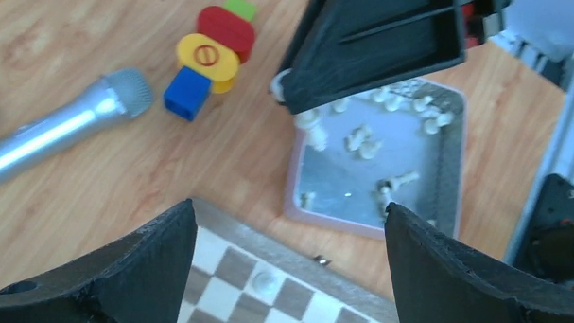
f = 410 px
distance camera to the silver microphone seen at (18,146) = 0.35 m
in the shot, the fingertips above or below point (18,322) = Above
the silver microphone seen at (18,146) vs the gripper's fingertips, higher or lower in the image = Higher
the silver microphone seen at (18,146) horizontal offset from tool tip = Left by 0.24 m
